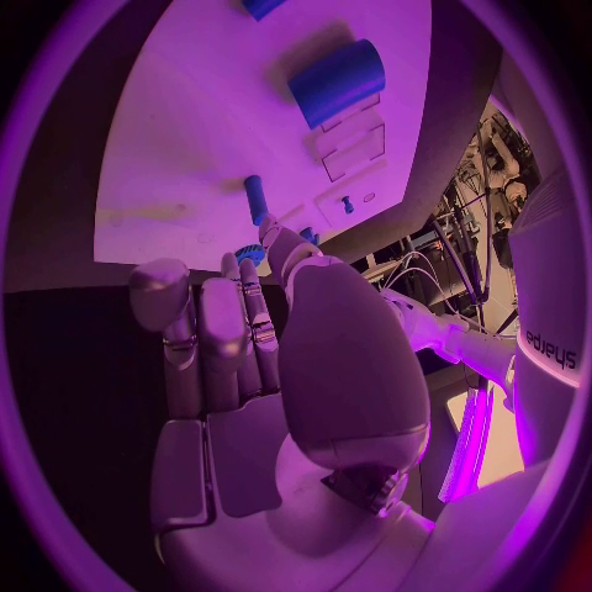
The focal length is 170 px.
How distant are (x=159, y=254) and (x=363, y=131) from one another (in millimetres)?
286

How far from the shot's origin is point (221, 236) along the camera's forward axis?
0.743 ft

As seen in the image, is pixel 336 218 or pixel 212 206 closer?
pixel 212 206

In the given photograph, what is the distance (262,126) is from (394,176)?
224 millimetres

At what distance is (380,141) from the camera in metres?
0.129

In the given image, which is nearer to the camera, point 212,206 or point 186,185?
point 186,185

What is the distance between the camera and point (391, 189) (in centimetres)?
24.8

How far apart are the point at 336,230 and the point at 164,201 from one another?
0.308m

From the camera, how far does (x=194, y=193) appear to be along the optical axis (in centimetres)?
14.4

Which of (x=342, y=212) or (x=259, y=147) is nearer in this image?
(x=259, y=147)

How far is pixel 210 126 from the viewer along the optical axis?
0.313 feet

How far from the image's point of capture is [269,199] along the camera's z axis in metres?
0.196

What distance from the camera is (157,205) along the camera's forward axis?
0.132m

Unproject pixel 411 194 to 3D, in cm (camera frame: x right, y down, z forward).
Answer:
(27.1, -18.4, 29.1)

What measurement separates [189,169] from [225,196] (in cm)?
5.1

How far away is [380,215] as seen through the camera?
351 mm

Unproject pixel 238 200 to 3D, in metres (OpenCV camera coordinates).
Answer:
(-0.063, -0.091, 0.180)

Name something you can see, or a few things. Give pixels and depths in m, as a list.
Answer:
- small blue peg (255, 199): 0.138 m
